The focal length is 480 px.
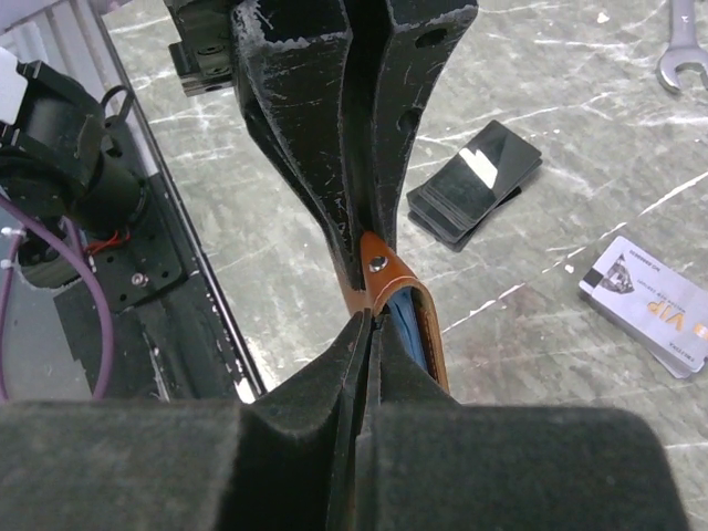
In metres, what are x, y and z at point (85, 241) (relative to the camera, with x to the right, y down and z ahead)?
(-0.240, -0.021, 0.448)

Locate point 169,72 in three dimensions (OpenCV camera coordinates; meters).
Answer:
(-0.192, -0.202, 0.516)

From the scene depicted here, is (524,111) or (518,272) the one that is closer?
(518,272)

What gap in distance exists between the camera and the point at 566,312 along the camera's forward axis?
358 mm

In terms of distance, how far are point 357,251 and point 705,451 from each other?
306 millimetres

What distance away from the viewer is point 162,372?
0.401 m

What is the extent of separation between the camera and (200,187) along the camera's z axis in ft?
1.510

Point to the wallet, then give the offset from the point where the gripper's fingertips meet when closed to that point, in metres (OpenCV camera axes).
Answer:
(392, 290), offset (0.005, -0.011, -0.009)

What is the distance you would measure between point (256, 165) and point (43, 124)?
6.70 inches

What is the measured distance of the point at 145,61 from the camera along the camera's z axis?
52.8 cm

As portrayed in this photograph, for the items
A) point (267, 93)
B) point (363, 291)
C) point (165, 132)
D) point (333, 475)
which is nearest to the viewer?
point (333, 475)

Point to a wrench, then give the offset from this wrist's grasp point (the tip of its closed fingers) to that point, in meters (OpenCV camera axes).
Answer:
(685, 50), offset (0.290, -0.211, 0.254)

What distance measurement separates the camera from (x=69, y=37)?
1.824 ft

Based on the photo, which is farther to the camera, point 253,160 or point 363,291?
point 253,160

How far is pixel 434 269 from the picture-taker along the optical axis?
39.0cm

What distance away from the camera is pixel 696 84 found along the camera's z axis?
399mm

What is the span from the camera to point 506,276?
0.377 meters

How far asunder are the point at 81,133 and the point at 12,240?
0.188 meters

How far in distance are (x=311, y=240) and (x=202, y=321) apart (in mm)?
113
